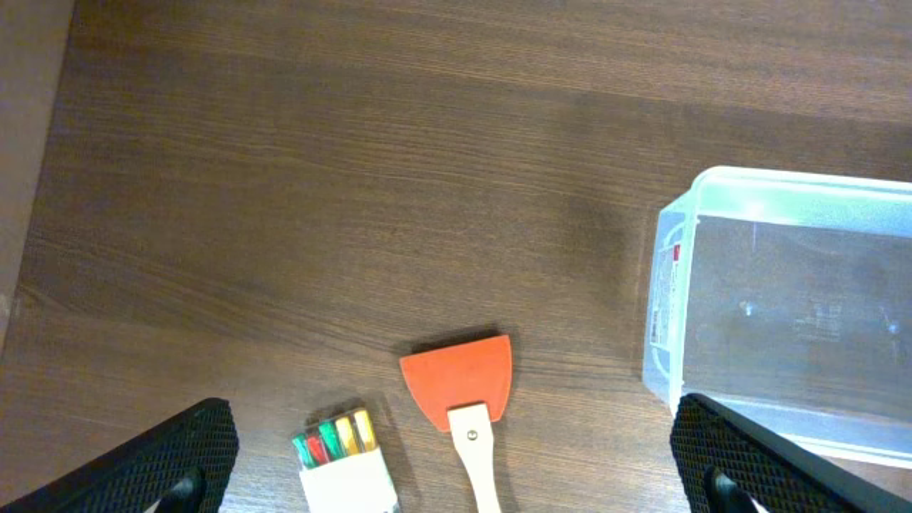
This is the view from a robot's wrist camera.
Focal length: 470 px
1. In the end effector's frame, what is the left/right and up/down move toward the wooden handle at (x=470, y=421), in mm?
11 mm to the right, 229 mm down.
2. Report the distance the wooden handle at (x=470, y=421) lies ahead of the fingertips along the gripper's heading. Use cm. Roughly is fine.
22 cm.
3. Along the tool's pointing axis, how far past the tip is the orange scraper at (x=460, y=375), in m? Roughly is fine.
0.25 m.
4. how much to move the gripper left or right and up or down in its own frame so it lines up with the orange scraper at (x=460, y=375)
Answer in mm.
3 mm to the right, 198 mm down.
